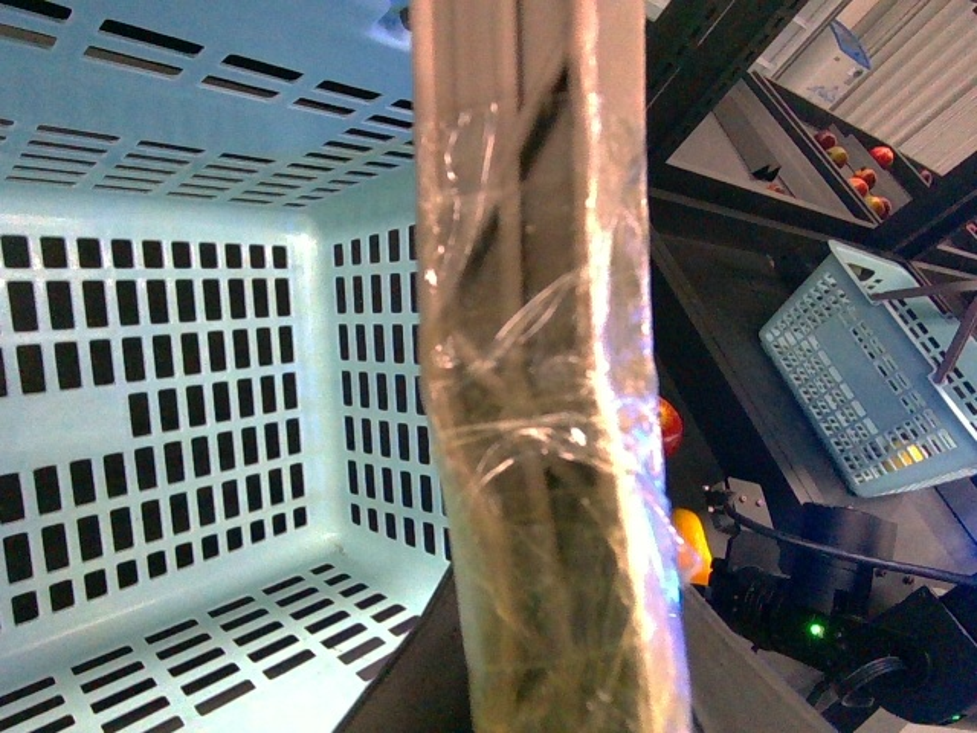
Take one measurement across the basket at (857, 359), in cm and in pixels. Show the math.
Physical size ≈ 36.3 cm
Edge pixels: (821, 266), (950, 479)
Size in the image = √((950 − 821)² + (479 − 266)²) = 249 px
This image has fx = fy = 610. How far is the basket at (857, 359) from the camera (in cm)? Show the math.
Distance from the camera = focal length × physical size ÷ size in the image = 610 × 36.3 ÷ 249 = 88.9 cm
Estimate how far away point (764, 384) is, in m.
0.985
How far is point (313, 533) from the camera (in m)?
0.355
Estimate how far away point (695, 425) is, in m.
0.814
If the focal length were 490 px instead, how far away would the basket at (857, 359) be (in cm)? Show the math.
Distance from the camera = focal length × physical size ÷ size in the image = 490 × 36.3 ÷ 249 = 71.4 cm
